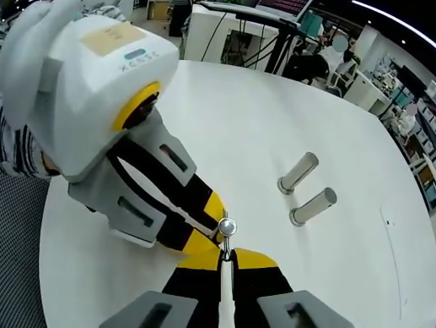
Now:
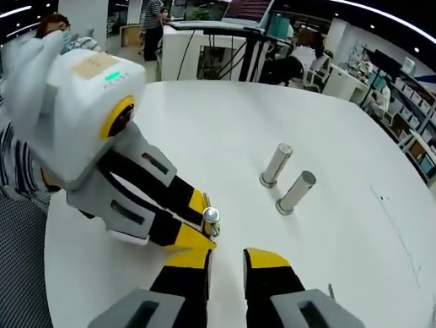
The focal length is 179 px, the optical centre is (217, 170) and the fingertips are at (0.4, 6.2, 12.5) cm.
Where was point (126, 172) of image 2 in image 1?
[141, 163]
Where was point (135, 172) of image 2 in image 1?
[150, 164]
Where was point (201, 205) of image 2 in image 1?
[218, 211]
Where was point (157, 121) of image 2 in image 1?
[179, 104]
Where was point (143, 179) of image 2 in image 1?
[158, 174]
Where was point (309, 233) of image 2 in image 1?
[316, 249]
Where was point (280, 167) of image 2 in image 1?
[302, 176]
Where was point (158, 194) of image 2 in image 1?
[172, 192]
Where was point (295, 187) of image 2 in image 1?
[314, 201]
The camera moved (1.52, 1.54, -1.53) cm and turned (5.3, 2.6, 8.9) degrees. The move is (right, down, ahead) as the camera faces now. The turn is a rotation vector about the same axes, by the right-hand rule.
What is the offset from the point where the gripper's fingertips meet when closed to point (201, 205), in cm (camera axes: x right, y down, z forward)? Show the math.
In image 1: (218, 211)
Lens distortion: small
Corrected for the turn = (218, 211) rotated by (-5.3, -2.6, -8.9) degrees = (218, 229)
Parallax in y = 229 - 205 = 24 px
Pixels from centre = 229 - 170 = 59 px
Depth = (focal length * move down - pixels from centre * move ahead) / parallax = (179 * 1.54 - 59 * (-1.53)) / 24 = (275.66 - (-90.27)) / 24 = 365.93 / 24 = 15.2 cm
Right of the camera = (x - centre x) * depth / focal length = (201 - 217) * 15.2 / 179 = -1.4 cm
Down from the camera = (y - centre y) * depth / focal length = (205 - 170) * 15.2 / 179 = 3.0 cm
From the fingertips = (right, down, depth) - fingertips = (-1.4, 3.0, 15.2) - (0.4, 6.2, 12.5) = (-1.8, -3.2, 2.7) cm
Would the fingertips close on that exact spot? no
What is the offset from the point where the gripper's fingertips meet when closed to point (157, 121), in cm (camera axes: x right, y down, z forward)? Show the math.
In image 1: (179, 104)
Lens distortion: small
Corrected for the turn = (179, 104) rotated by (-5.3, -2.6, -8.9) degrees = (163, 129)
Parallax in y = 129 - 121 = 8 px, too small to triangulate
Depth by eye ≈ 30.6 cm
Right of the camera ≈ -11.0 cm
Down from the camera ≈ -9.0 cm
From the fingertips = (right, down, depth) - fingertips = (-11.0, -9.0, 30.6) - (0.4, 6.2, 12.5) = (-11.4, -15.2, 18.1) cm
Would the fingertips close on that exact spot? no
